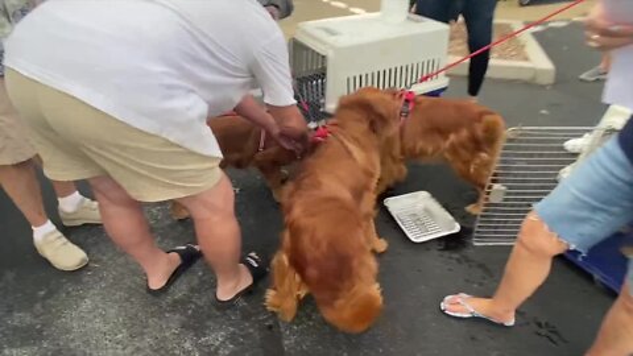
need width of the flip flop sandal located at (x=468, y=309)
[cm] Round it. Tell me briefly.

9 cm, roughly.

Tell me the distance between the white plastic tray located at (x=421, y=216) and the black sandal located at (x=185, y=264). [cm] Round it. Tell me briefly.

About 100 cm apart.

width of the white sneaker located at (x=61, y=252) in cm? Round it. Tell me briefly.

Roughly 12 cm.

